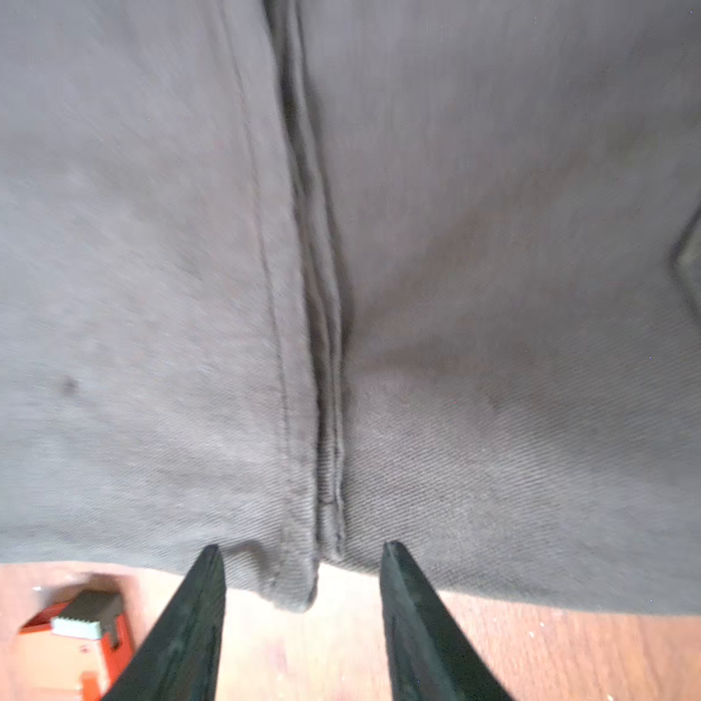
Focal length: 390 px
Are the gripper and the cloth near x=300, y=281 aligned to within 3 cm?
Nope
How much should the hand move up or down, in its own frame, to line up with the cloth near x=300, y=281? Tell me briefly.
You'd move 4.3 cm up.
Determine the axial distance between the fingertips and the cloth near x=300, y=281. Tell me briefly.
About 7.1 cm, forward only.
